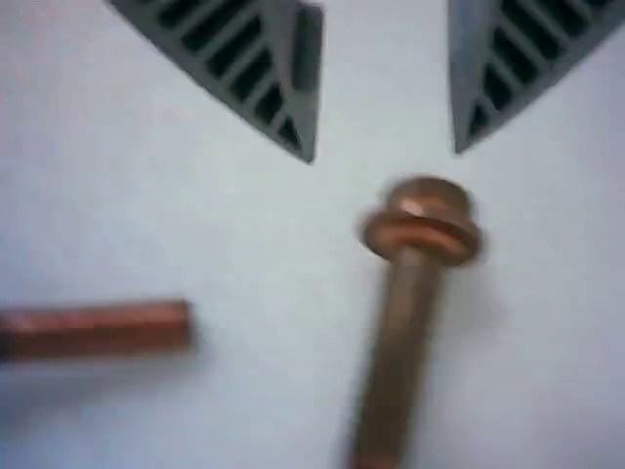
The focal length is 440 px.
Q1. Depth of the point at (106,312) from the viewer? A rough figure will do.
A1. 19 cm

